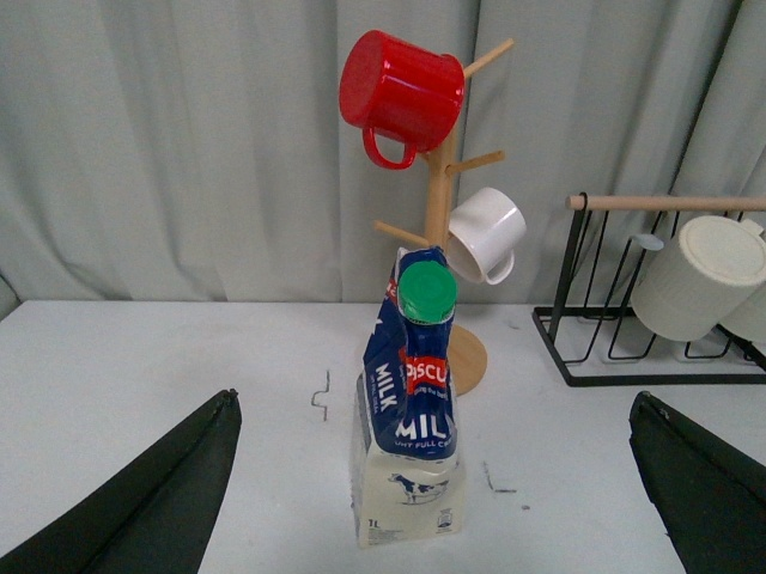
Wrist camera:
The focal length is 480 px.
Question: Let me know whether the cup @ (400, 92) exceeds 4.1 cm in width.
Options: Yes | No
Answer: Yes

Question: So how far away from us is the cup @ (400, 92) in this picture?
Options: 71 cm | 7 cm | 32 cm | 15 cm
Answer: 32 cm

